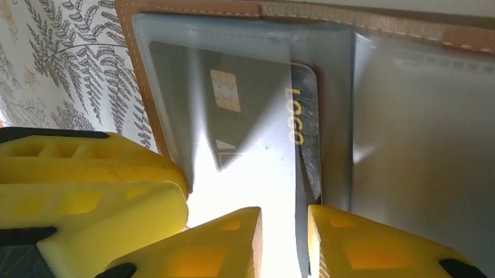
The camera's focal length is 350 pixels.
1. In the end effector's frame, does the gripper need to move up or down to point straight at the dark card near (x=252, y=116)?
up
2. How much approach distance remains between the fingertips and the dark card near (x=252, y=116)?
~1.1 cm
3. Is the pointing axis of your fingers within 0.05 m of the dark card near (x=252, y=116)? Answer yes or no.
yes
